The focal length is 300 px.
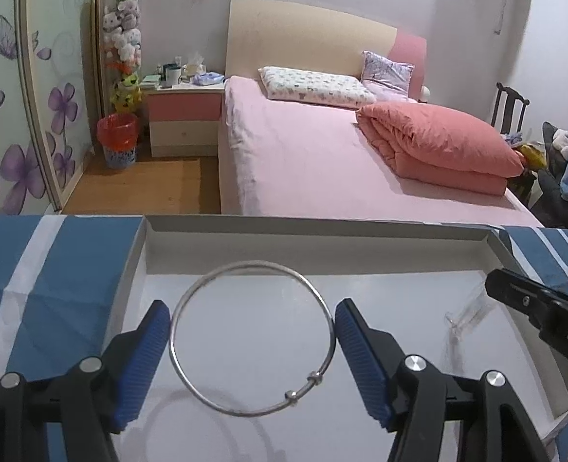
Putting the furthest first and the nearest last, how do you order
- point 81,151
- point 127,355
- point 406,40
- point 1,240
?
1. point 406,40
2. point 81,151
3. point 1,240
4. point 127,355

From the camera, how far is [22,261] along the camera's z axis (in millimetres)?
175

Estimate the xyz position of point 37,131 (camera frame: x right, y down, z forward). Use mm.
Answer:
(-1095, -457, 947)

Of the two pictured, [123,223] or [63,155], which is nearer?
[123,223]

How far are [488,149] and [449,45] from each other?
156.7 cm

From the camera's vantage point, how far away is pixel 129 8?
120.6 cm

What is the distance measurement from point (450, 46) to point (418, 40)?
0.41 meters

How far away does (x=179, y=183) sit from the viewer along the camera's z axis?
1576mm

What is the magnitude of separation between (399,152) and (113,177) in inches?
59.68

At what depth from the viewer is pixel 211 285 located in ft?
0.66

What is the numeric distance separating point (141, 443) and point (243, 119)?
4.264 ft

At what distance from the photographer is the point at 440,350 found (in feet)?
0.61

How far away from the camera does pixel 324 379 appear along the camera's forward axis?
16.1 cm

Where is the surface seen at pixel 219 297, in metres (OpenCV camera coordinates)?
(-0.043, 0.044, 0.194)

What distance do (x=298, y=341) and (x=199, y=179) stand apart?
1.56 metres

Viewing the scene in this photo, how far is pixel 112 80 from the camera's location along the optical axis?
152.9cm

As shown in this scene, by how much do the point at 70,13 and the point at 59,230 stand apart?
1.70 m

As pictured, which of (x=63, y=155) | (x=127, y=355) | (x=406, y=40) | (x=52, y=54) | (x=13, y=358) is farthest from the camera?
(x=406, y=40)

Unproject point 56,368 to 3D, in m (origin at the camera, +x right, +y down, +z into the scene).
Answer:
(-0.134, 0.084, 0.126)

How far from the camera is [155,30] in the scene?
58.60 inches

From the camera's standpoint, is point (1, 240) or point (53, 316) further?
point (1, 240)

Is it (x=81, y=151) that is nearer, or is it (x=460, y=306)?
(x=460, y=306)

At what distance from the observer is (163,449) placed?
112mm
